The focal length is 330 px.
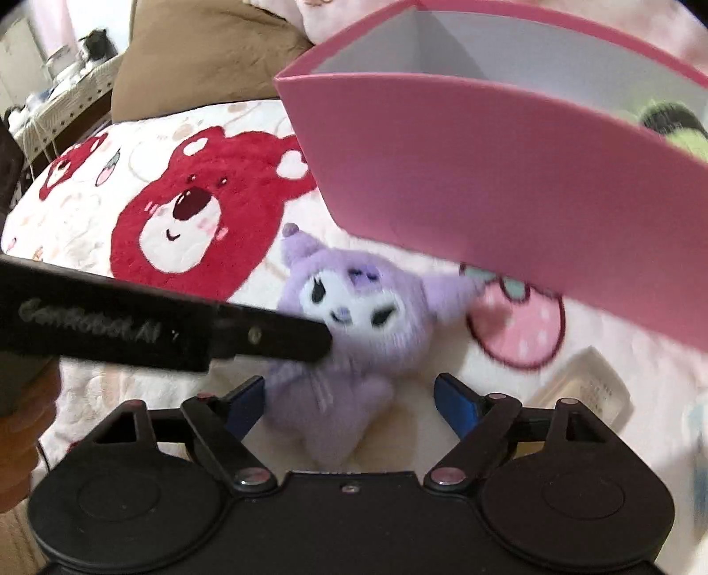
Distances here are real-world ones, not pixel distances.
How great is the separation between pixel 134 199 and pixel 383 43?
304mm

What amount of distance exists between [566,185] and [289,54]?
12.50 inches

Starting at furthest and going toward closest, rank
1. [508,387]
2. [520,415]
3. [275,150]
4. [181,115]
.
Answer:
[181,115] → [275,150] → [508,387] → [520,415]

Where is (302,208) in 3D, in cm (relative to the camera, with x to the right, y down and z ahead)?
(-3.5, -7.3, 23.1)

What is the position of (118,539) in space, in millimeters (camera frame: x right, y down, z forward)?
(-37, 37, 33)

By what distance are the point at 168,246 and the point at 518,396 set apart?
0.27 metres

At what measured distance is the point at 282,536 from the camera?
0.04 metres

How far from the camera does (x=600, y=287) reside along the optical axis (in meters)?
0.13

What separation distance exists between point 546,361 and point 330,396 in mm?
106

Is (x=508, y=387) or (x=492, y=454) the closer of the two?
(x=492, y=454)

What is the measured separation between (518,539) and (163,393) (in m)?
0.20

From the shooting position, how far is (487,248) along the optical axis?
15.5cm

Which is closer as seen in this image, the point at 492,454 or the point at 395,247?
the point at 492,454

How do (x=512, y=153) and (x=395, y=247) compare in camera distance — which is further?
(x=395, y=247)

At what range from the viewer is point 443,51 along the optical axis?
0.22 meters

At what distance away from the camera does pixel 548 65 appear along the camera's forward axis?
0.18m

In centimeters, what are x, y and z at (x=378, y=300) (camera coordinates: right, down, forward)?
(1.1, -0.3, 13.1)

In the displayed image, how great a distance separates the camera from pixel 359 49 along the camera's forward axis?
0.519ft

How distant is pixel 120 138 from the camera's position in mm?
444

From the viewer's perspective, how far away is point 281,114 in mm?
304

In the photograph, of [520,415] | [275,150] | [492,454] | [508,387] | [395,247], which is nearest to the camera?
[492,454]

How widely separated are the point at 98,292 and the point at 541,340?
0.585 ft

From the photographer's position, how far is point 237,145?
0.976 ft
